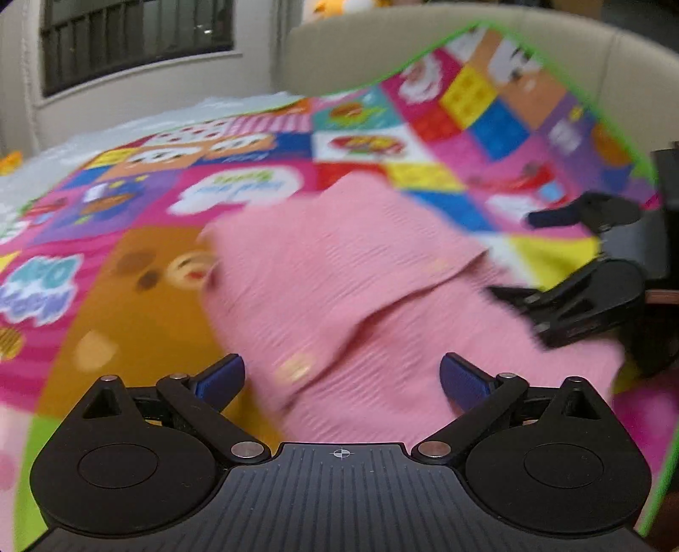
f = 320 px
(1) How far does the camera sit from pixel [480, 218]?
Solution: About 327 millimetres.
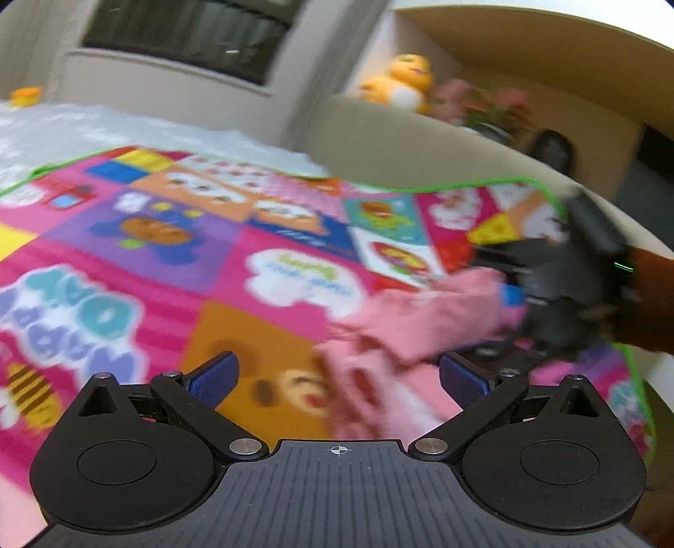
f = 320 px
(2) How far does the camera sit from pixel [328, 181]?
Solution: About 875 millimetres.
